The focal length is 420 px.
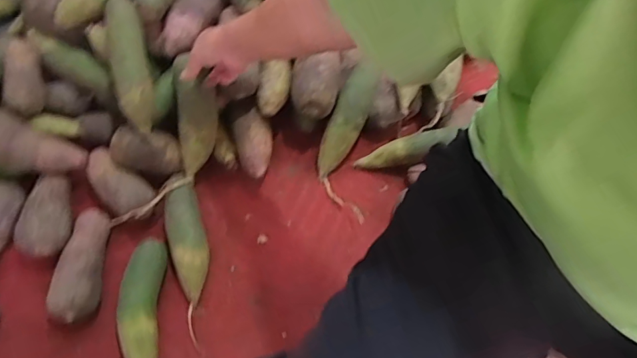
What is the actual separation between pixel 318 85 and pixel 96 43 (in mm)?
366

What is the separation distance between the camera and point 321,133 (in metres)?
0.781

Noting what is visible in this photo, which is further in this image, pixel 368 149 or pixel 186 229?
pixel 368 149

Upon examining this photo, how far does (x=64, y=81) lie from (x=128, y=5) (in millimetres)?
184

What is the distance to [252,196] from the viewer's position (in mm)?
739

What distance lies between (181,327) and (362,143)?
1.433 feet

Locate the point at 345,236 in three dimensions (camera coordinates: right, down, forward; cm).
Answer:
(4.5, 9.8, 71.8)

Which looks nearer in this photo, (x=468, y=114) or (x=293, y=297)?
(x=293, y=297)

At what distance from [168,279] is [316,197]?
0.290 metres

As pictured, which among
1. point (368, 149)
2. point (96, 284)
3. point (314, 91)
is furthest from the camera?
point (368, 149)

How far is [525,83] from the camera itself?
0.862ft

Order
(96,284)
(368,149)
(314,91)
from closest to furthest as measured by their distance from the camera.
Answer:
(96,284)
(314,91)
(368,149)

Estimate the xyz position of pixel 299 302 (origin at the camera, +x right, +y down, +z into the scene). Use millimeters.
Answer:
(-31, 197, 664)

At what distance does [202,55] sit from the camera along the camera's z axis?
0.568m

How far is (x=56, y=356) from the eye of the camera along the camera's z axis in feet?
1.881

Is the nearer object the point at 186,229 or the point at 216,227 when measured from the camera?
the point at 186,229

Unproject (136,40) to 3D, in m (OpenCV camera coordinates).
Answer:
(-0.279, -0.212, 0.627)

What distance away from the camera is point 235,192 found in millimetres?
739

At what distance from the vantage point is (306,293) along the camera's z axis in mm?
672

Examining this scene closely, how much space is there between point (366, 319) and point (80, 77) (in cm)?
65.2

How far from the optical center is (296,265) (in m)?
0.693

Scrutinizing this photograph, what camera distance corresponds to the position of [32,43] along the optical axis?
2.279ft

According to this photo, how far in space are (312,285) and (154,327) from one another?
250mm
